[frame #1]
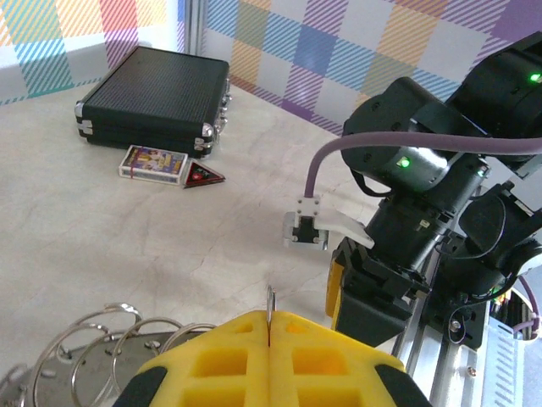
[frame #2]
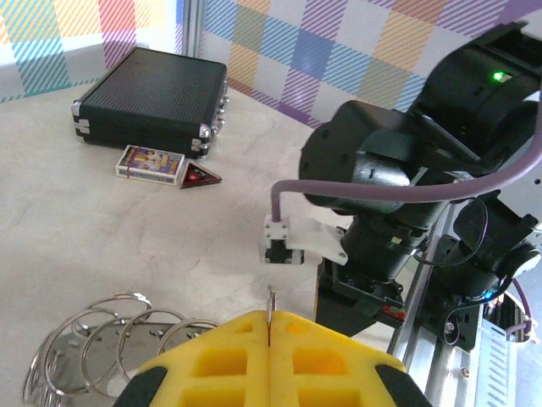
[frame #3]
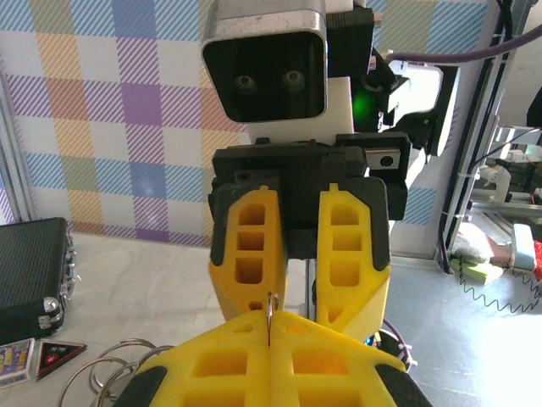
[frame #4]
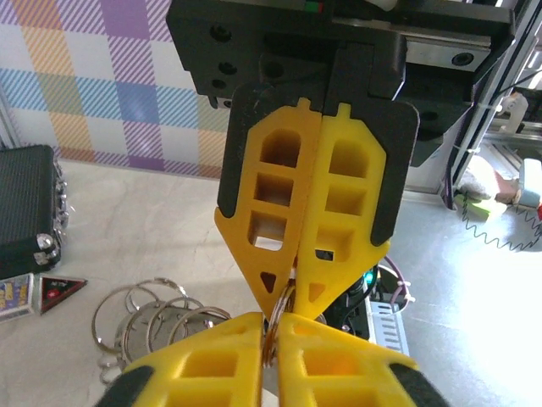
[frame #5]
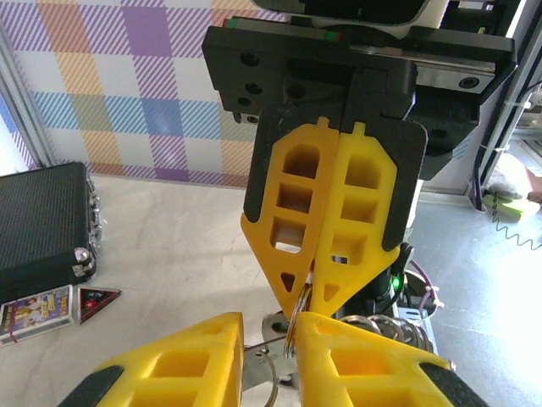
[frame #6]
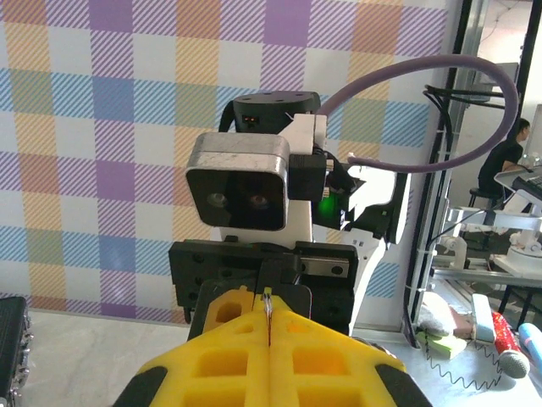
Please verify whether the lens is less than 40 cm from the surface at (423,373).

nope

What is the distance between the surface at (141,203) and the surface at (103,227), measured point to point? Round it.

11 cm

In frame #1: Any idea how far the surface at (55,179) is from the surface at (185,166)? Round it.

18 cm

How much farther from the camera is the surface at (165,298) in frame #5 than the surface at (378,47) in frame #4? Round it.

41 cm

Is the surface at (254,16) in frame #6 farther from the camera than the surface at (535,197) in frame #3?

nope

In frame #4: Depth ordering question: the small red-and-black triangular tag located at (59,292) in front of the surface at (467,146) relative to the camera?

yep

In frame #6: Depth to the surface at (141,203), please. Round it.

75 cm

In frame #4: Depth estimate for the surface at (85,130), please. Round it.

78 cm

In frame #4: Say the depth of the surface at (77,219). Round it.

59 cm

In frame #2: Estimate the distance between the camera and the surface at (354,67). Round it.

71 cm

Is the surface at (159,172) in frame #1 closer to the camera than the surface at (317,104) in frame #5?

nope

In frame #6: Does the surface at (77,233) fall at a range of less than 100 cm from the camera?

yep

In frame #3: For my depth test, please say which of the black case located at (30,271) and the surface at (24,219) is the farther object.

the surface at (24,219)

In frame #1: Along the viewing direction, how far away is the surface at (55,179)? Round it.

46 cm

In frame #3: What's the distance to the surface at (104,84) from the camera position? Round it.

72 cm

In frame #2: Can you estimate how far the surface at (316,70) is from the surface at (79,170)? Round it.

54 cm

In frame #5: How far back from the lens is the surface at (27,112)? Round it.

77 cm

